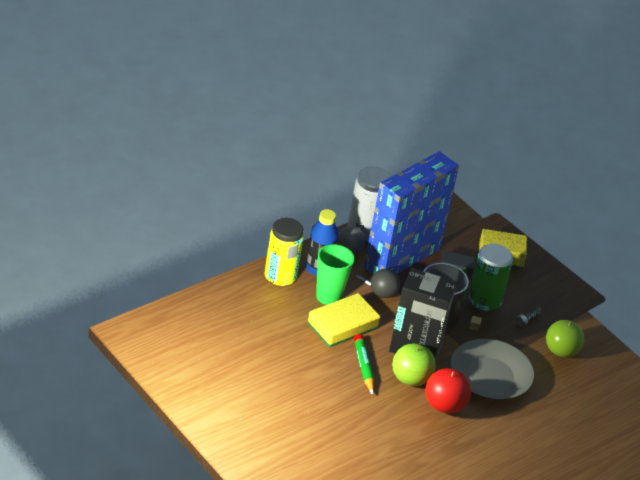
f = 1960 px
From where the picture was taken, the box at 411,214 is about 3.72 meters away.
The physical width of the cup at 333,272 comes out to 0.06 meters.
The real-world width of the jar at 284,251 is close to 0.06 meters.
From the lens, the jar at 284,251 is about 3.68 meters away.
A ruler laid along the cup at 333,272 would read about 0.11 meters.
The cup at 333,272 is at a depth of 3.66 meters.
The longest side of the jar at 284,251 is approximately 0.13 meters.
